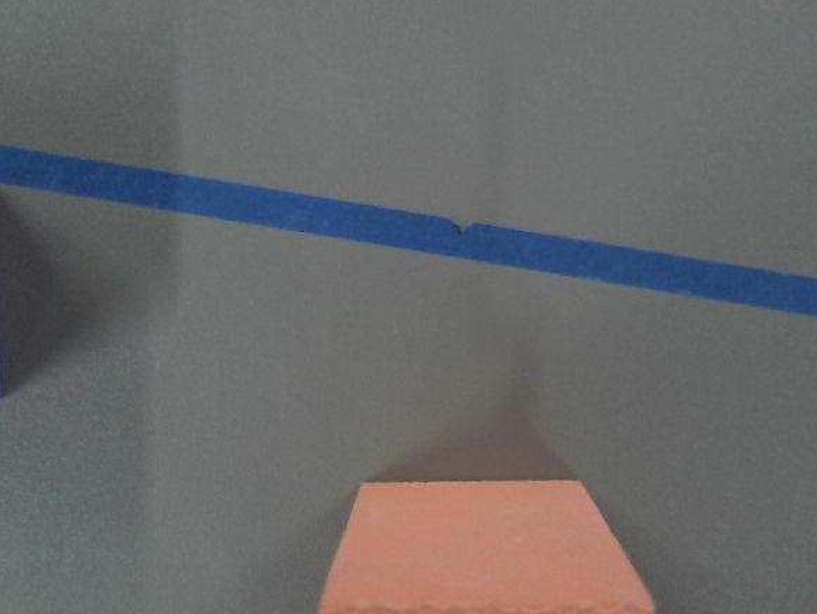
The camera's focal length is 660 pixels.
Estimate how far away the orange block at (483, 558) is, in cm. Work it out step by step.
Actual size ≈ 6.0 cm
Edge pixels: (334, 558), (628, 558)
Size in the image = 628 − 334 = 294 px
Distance from the camera = focal length × actual size / size in the image = 660 × 6.0 / 294 = 13.5 cm
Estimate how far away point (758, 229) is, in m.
0.172
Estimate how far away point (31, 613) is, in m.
0.183
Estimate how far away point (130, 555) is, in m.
0.181
